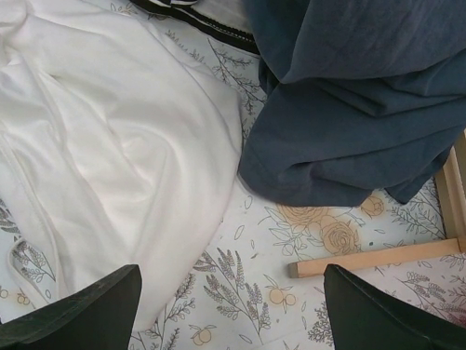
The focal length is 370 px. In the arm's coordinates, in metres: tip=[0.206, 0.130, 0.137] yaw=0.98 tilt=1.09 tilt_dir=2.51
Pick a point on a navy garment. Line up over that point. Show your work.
Navy garment: pixel (366, 113)
Going straight down, the gripper lands at: (218, 287)
Offset right in the image ≈ 0.102 m
Offset up in the image ≈ 0.123 m
Image right, in the arm's axes = (cos(yaw), sin(yaw)) = (cos(0.98), sin(0.98)) = (0.557, 0.830)
Image up, in the arm's axes = (-sin(yaw), cos(yaw)) = (-0.830, 0.557)
Move = offset right × image right + offset up × image up = 0.102 × (0.557, 0.830) + 0.123 × (-0.830, 0.557) = (-0.045, 0.153) m
Target = tip + move = (0.206, 0.130) + (-0.045, 0.153) = (0.161, 0.283) m
Length of the move = √((-0.045)² + 0.153²) = 0.159 m
Already lined up (within 0.02 m)? 0.159 ≥ 0.02, so no
